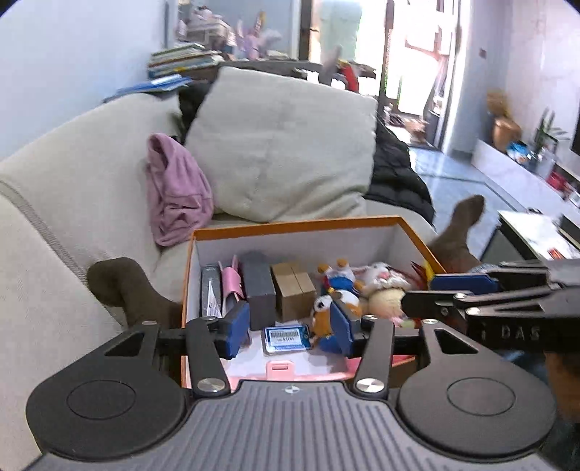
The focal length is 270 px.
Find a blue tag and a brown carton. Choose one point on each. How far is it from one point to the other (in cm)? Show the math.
Blue tag: at (286, 337), depth ≈ 31.3 cm
Brown carton: at (291, 292), depth ≈ 31.0 cm
Gap in the image plane ≈ 5.8 cm
Depth gap = 31.3 - 31.0 = 0.3 cm
Straight-line distance = √(gap in the image plane² + depth gap²) = √(5.8² + 0.3²) = 5.8 cm
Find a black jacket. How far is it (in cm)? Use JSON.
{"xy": [395, 178], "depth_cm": 63.1}
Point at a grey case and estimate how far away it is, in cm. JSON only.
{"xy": [257, 290], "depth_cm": 29.2}
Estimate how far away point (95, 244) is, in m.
0.32
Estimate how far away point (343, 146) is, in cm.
54.9
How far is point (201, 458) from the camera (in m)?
0.04
